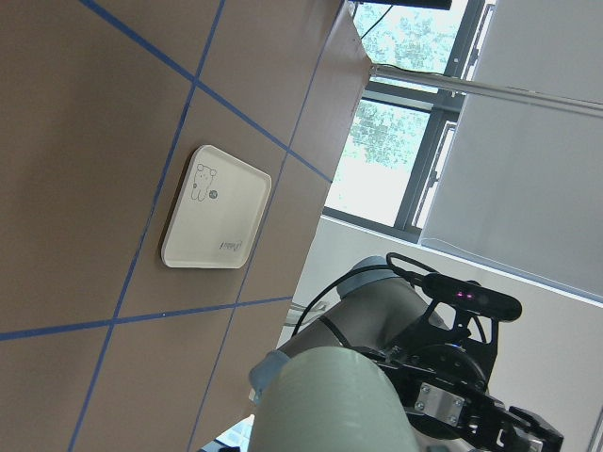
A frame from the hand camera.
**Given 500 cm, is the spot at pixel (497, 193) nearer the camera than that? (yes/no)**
Yes.

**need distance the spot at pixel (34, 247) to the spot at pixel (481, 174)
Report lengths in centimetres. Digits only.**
224.7

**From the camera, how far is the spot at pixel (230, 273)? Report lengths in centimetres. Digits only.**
98.3

